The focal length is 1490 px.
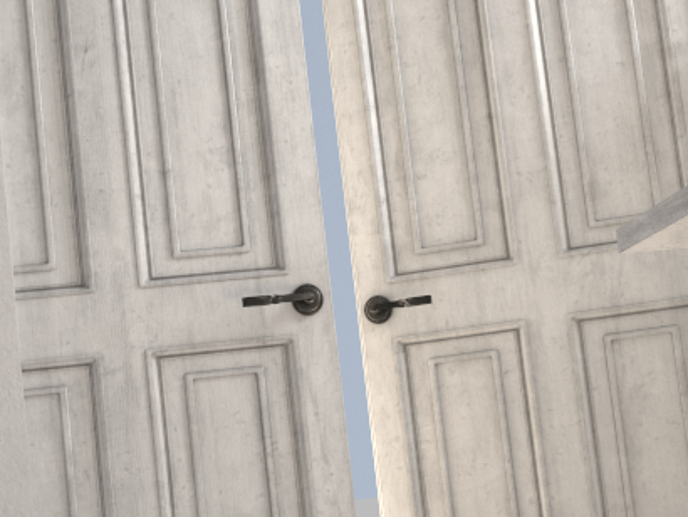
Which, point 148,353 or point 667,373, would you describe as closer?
point 148,353

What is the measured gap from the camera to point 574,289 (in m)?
4.03

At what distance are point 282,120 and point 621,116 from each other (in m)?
0.94

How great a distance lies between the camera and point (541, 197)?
4086 mm

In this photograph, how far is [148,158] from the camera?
3816mm

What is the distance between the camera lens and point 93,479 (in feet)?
12.0

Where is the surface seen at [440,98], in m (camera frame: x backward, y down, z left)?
(-4.22, -0.45, -0.27)

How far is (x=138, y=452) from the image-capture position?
12.0ft

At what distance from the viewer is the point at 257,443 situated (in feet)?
12.2

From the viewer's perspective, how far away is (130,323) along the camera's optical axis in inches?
147

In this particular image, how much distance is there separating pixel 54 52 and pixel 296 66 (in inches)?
24.4

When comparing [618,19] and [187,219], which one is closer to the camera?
[187,219]

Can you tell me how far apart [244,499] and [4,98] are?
118 centimetres

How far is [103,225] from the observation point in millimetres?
3754

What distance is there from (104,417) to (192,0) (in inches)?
43.4

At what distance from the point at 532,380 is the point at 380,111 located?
0.89 m

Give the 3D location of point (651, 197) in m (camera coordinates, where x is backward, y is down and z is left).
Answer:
(-4.02, -0.17, -0.83)

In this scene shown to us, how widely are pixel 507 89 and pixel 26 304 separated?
1.45 metres

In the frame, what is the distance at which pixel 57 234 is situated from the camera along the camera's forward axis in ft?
12.3

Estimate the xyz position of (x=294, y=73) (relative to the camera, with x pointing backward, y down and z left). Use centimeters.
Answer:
(-388, -48, 13)
